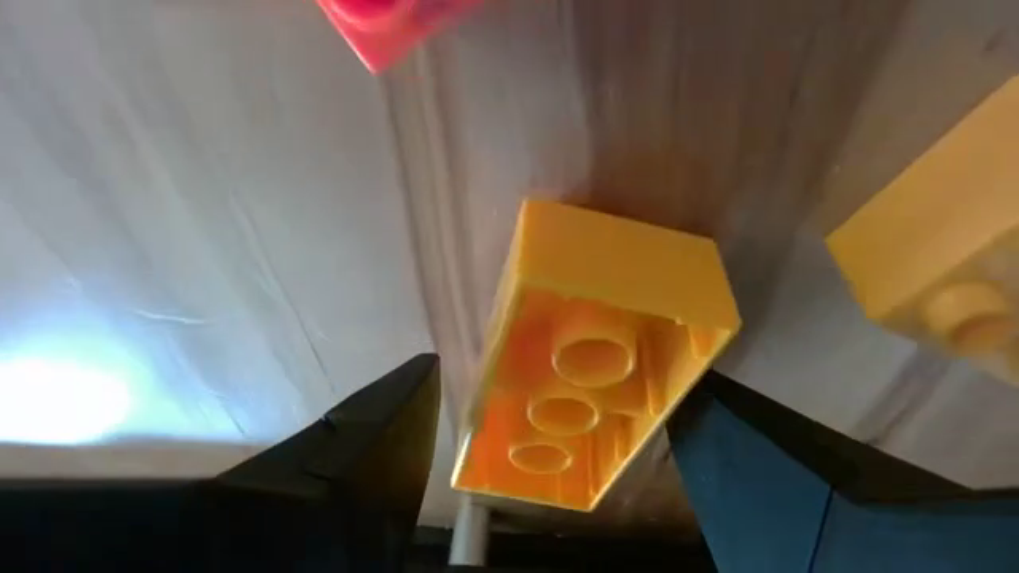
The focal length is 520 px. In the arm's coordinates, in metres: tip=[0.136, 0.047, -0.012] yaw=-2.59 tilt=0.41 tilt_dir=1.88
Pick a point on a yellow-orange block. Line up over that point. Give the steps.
Yellow-orange block: at (597, 374)
Spot straight below the gripper: (560, 381)
Gap right in the picture ≈ 0.005 m
Gap up in the picture ≈ 0.025 m
Picture right, in the arm's axes = (cos(yaw), sin(yaw)) = (cos(-2.59), sin(-2.59)) = (-0.852, -0.524)
Picture up, in the arm's axes = (-sin(yaw), cos(yaw)) = (0.524, -0.852)
Move = gap right * picture right + gap up * picture up = 0.005 * (-0.852, -0.524) + 0.025 * (0.524, -0.852) = (0.009, -0.024) m
New position = tip + move = (0.136, 0.047) + (0.009, -0.024) = (0.145, 0.023) m
Distance to move = sqrt(0.009^2 + (-0.024)^2) = 0.026 m
Lined up before moving (within 0.02 m)? 0.026 >= 0.02, so no
